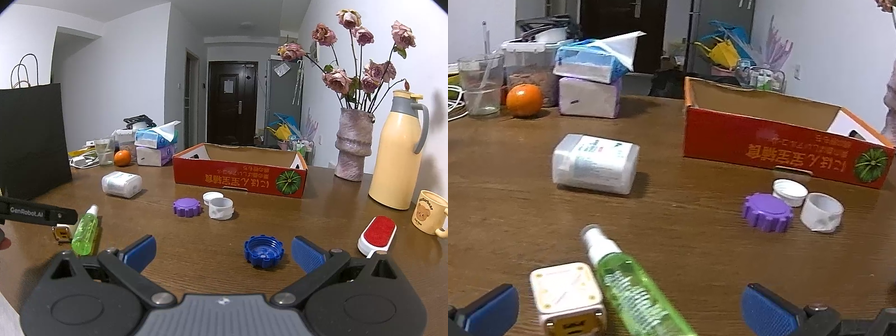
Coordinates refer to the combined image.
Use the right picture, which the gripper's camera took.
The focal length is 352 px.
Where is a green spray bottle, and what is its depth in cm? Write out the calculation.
Pixel: (640, 300)
Endpoints: (613, 309), (654, 282)
Apparent span = √((654 − 613)² + (309 − 282)²) = 49 px
Physical span ≈ 3.1 cm
Distance from the camera = focal length × physical span ÷ apparent span = 352 × 3.1 ÷ 49 = 22.3 cm
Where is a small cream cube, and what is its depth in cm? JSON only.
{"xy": [570, 308], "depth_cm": 19.3}
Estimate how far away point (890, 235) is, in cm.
33.7
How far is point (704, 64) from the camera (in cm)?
288.7
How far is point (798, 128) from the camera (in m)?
0.418
